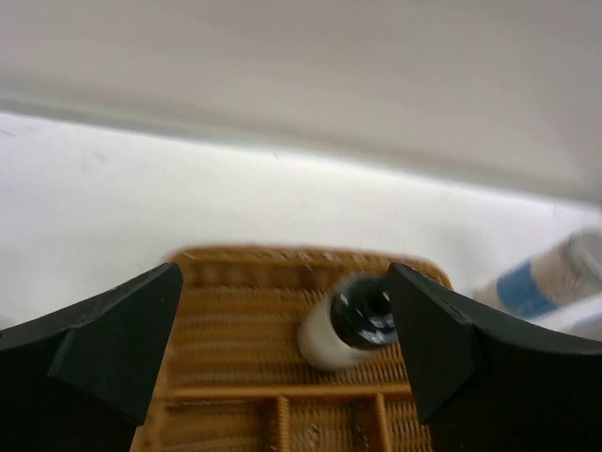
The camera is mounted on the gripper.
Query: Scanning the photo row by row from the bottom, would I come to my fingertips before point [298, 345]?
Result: no
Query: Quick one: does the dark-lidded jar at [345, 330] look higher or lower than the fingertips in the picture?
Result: lower
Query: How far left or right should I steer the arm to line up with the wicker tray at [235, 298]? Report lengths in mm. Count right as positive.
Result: -54
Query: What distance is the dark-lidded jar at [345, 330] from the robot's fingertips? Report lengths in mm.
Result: 151
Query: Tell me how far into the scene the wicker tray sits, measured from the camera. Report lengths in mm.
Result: 371
